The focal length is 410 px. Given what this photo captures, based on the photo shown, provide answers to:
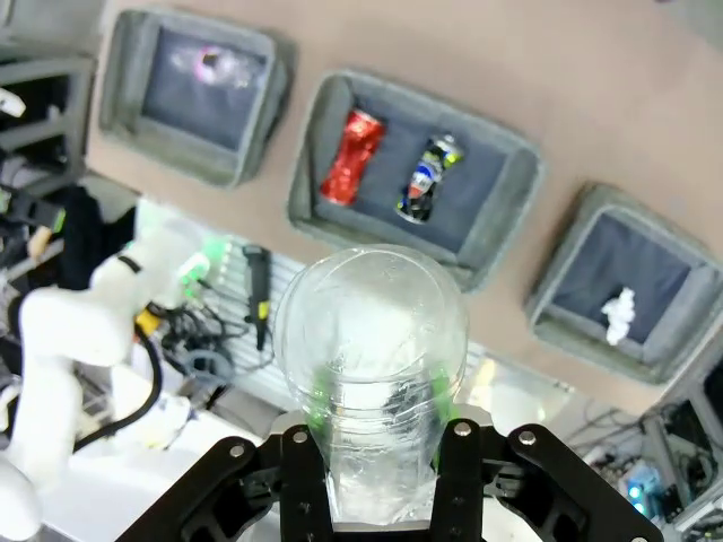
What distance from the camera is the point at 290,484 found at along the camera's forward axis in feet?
0.304

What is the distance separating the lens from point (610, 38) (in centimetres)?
39.7

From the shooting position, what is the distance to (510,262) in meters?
0.576

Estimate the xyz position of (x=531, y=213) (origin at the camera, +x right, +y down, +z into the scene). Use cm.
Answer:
(24.1, -9.3, 53.7)

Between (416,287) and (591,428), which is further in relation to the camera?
(591,428)

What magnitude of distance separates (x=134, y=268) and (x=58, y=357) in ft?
0.735

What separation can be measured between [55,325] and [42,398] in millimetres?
120

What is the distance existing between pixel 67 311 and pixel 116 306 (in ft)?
0.290

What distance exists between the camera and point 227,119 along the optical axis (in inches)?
22.40

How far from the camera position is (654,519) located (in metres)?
1.424

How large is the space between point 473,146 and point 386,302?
0.465 m

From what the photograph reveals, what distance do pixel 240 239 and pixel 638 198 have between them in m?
0.731

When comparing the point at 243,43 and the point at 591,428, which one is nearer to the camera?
the point at 243,43

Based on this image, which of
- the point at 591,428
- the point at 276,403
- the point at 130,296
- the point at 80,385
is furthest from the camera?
the point at 591,428

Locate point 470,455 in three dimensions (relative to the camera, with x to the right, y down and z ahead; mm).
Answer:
(29, 45, 97)

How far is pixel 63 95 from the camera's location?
1385 mm

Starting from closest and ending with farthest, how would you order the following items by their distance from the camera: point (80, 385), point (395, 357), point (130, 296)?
1. point (395, 357)
2. point (80, 385)
3. point (130, 296)

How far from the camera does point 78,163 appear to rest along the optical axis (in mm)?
1589

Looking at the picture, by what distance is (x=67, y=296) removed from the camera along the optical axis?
0.564 meters

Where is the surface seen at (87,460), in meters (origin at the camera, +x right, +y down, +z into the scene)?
(-0.726, 0.481, 0.866)

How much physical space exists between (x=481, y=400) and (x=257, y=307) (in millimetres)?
519

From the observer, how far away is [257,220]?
64.4 centimetres
